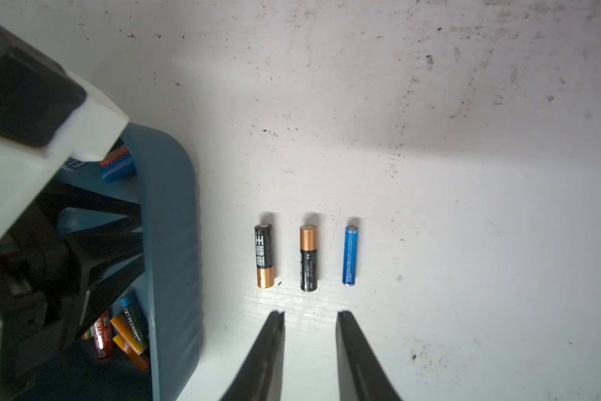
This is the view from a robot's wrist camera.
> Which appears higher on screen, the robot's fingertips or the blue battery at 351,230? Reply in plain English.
The blue battery at 351,230 is higher in the shot.
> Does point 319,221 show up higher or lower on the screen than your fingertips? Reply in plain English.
In the picture, point 319,221 appears higher than the fingertips.
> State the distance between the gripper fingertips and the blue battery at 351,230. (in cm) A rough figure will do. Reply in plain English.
Straight-line range from the fingertips to the blue battery at 351,230: 9cm.
